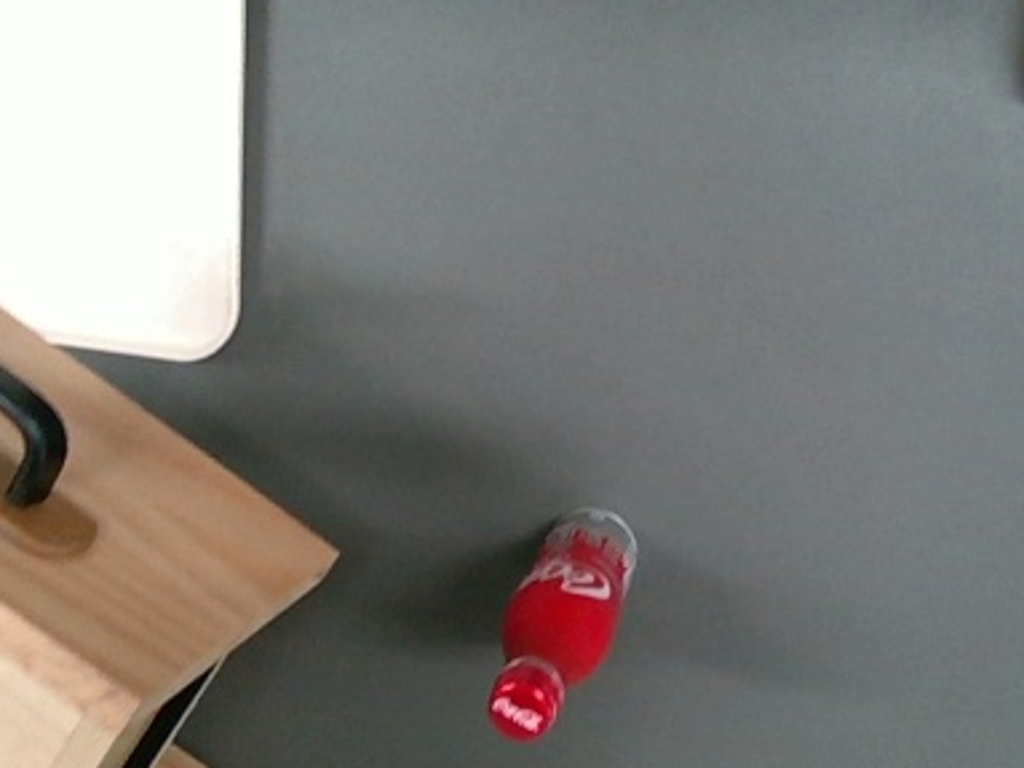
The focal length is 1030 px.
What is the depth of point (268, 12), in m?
0.54
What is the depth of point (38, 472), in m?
0.32
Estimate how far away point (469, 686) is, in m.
0.63
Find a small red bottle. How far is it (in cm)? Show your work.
Location: (565, 611)
Endpoints: (512, 600), (607, 648)
Size in pixels = sqrt((607 - 512)^2 + (648 - 600)^2) = 106 px
Physical size ≈ 5.0 cm
Depth = focal length * physical size / size in pixels = 1030 * 5.0 / 106 = 48.6 cm
